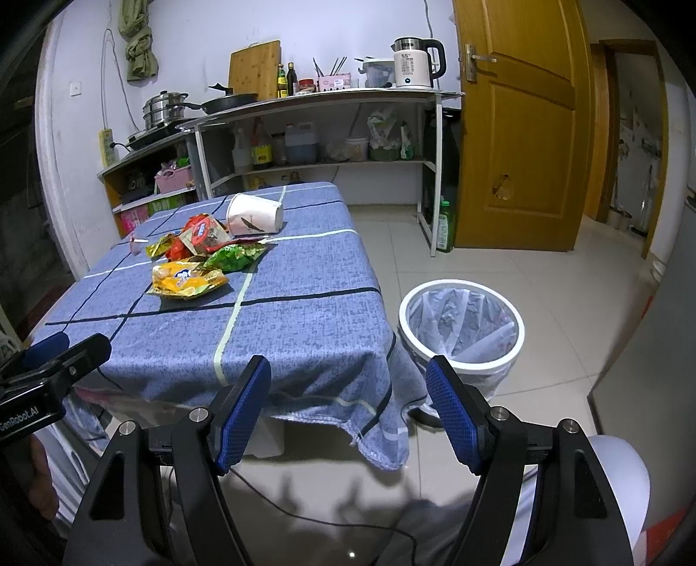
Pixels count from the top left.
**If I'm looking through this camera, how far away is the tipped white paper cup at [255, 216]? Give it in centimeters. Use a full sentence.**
The estimated depth of the tipped white paper cup at [255, 216] from the camera is 39.6 cm.

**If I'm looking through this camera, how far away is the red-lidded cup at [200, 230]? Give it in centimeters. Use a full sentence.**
The estimated depth of the red-lidded cup at [200, 230] from the camera is 35.3 cm.

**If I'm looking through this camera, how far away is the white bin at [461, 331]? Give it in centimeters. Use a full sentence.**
The estimated depth of the white bin at [461, 331] from the camera is 57.0 cm.

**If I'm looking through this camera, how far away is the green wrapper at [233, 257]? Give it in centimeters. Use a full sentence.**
The estimated depth of the green wrapper at [233, 257] from the camera is 31.0 cm.

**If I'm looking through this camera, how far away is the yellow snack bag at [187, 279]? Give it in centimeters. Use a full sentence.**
The estimated depth of the yellow snack bag at [187, 279] from the camera is 29.2 cm.

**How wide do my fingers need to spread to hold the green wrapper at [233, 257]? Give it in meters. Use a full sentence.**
The green wrapper at [233, 257] has a width of 0.036 m.

